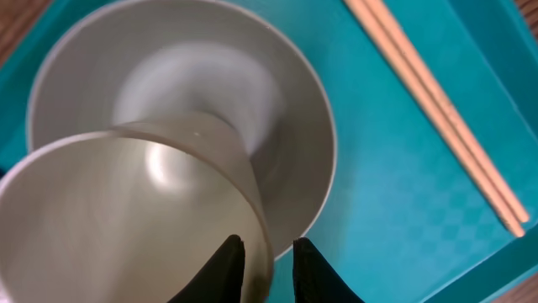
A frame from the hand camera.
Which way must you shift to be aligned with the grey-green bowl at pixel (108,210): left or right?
Left, no doubt.
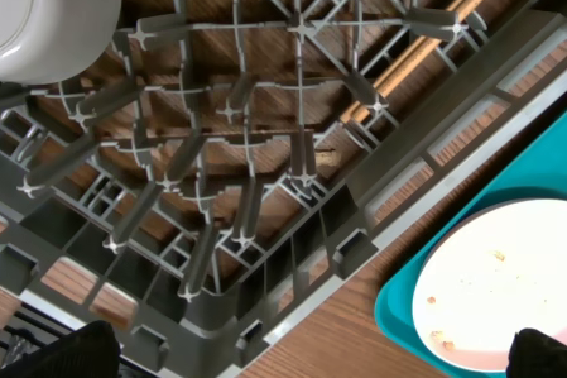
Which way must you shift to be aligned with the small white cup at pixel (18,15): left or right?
Left, no doubt.
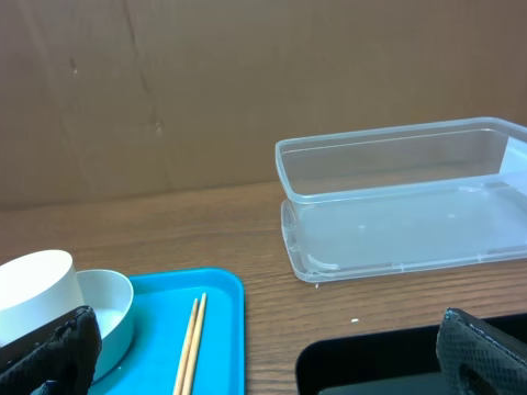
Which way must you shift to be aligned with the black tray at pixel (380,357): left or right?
Right, no doubt.
